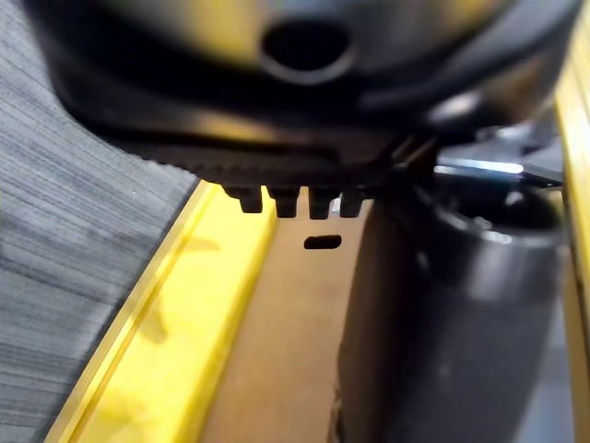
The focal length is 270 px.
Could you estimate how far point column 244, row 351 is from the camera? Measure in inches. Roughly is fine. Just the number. 18
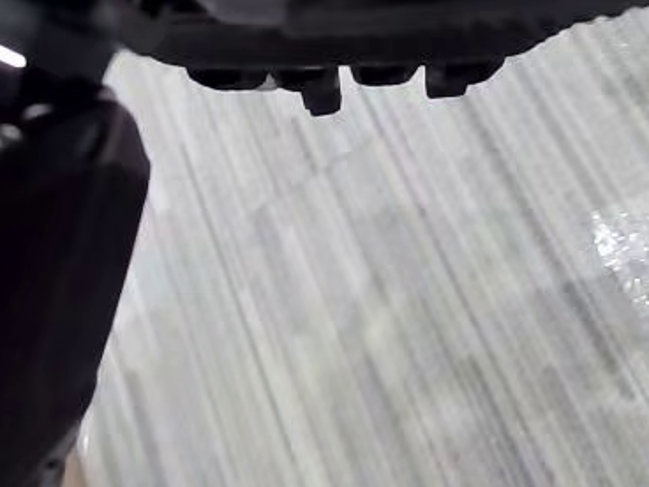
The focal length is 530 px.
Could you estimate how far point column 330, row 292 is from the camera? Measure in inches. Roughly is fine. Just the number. 30
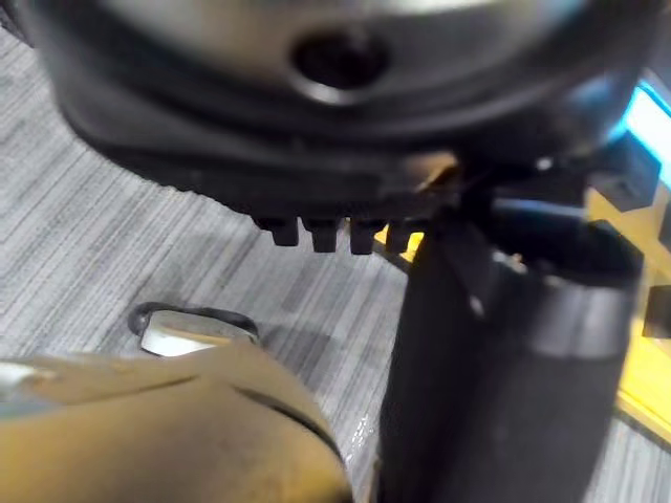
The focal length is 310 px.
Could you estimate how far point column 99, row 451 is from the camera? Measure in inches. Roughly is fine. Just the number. 4
